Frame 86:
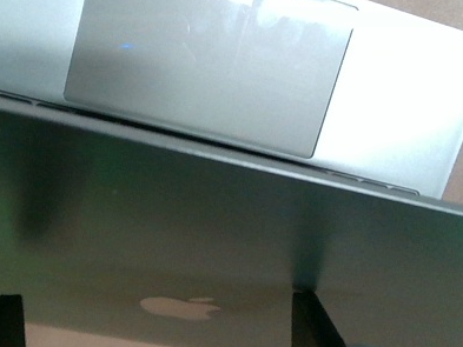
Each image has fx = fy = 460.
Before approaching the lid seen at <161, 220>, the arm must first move 0.004 m right and 0.045 m up.
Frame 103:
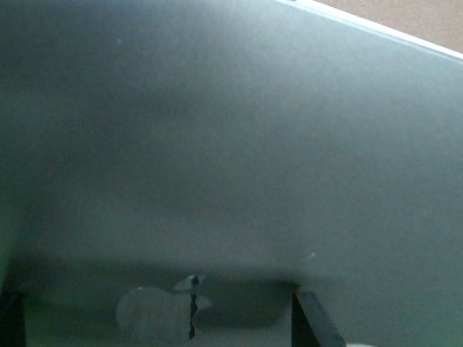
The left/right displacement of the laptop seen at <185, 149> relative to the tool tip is 0.009 m right.
